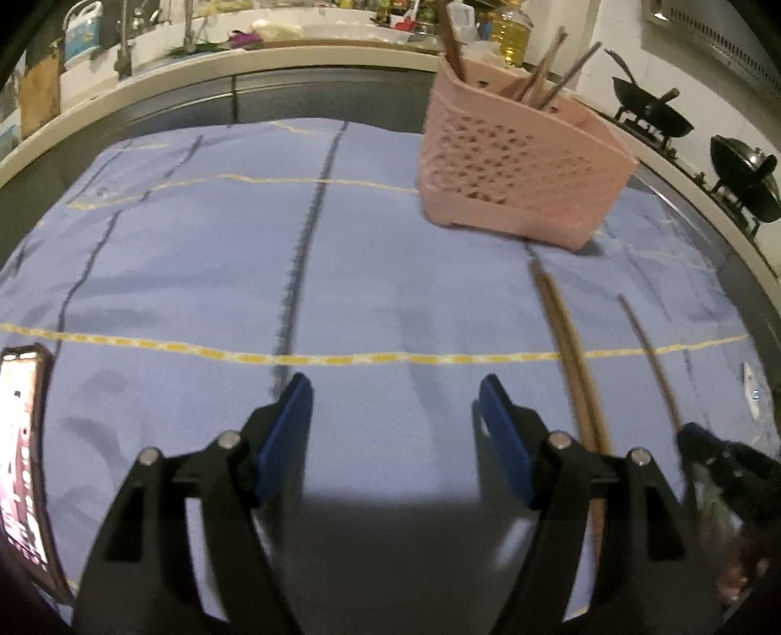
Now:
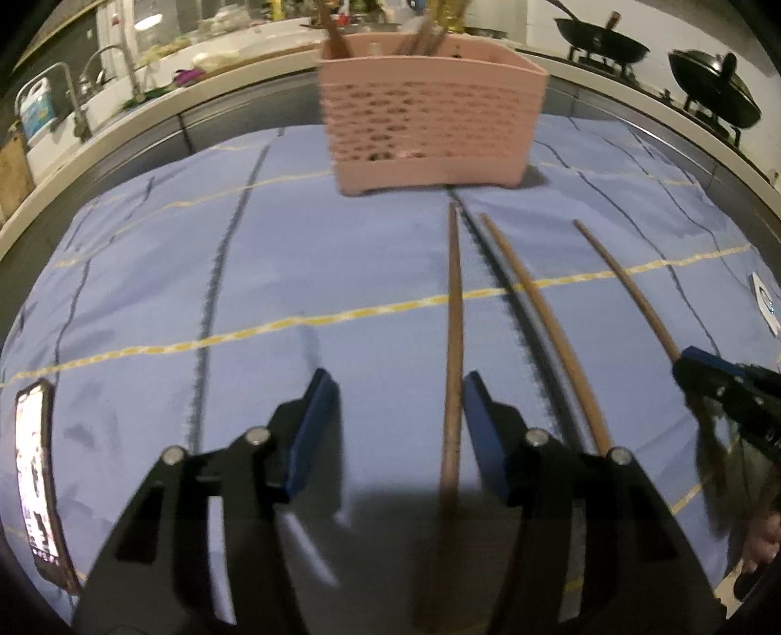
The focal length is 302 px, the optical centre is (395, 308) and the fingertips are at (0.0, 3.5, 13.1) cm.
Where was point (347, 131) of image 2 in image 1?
[458, 162]
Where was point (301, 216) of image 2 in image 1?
[390, 234]
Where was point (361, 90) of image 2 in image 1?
[487, 127]
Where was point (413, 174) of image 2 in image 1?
[499, 220]
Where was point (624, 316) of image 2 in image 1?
[647, 391]
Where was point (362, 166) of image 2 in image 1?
[458, 200]
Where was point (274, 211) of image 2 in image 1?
[358, 220]
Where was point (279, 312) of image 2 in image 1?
[376, 341]
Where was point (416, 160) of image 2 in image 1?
[505, 208]
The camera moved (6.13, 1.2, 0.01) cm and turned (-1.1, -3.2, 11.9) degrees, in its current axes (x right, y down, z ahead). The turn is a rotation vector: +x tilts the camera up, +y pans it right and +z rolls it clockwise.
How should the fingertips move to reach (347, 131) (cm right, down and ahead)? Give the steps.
Match in image 1: (458, 162)
Lens distortion: too large to triangulate
Depth by eye ≈ 17.1 cm
Right of the camera ≈ -3.2 cm
Down from the camera ≈ -11.6 cm
Offset = (right, down, depth) − fingertips = (-3.2, -11.6, 17.1) − (0.0, 3.5, 13.1) = (-3.2, -15.1, 4.0) cm
Would closing now pinch that exact spot? no
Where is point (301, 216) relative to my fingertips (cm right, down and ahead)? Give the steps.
Match in image 1: (390, 234)
Lens distortion: small
With the camera's turn undone = (390, 234) rotated by (1.1, 3.2, -11.9) degrees = (391, 229)
Parallax in x = 391 − 301 = 90 px
Pixels from centre = 391 − 395 = -4 px
Depth = (focal length × move right − pixels from centre × move ahead) / parallax = (302 × 6.13 − (-4) × 0.01) / 90 = (1851.26 − (-0.04)) / 90 = 1851.3 / 90 = 20.6 cm
Right of the camera ≈ -6.9 cm
Down from the camera ≈ -6.8 cm
Offset = (right, down, depth) − fingertips = (-6.9, -6.8, 20.6) − (0.0, 3.5, 13.1) = (-6.9, -10.3, 7.5) cm
Would closing now pinch that exact spot? no
